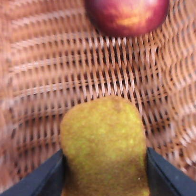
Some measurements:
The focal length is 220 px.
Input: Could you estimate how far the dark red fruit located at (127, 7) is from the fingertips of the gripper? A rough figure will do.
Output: 4 inches
